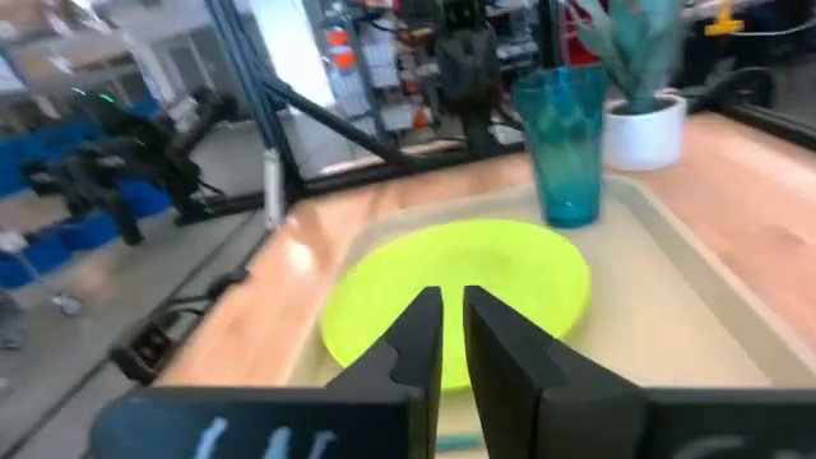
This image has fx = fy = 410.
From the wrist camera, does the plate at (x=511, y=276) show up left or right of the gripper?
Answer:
right
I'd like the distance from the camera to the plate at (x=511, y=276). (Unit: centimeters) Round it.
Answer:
roughly 37 cm
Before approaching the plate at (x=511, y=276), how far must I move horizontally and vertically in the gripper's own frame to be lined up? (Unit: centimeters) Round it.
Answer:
right: 8 cm, then down: 11 cm
